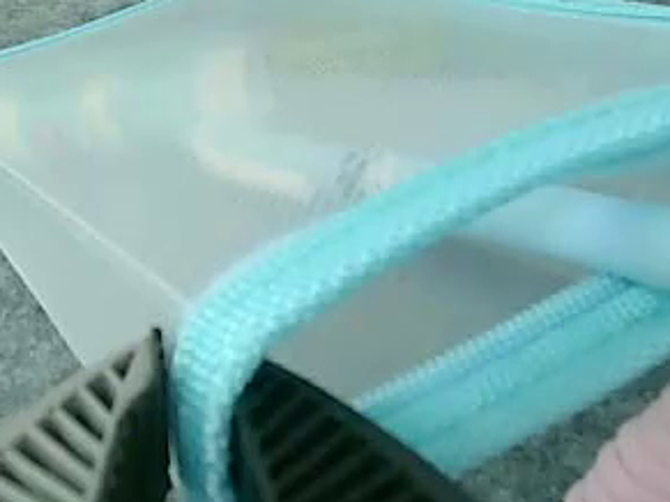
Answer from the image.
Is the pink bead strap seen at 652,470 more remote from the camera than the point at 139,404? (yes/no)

yes

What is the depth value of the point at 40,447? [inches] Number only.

4.0

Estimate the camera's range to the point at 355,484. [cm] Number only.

9.9

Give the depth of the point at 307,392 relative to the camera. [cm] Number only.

11.5

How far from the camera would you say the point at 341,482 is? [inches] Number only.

3.9

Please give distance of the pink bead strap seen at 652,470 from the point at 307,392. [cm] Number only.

6.7

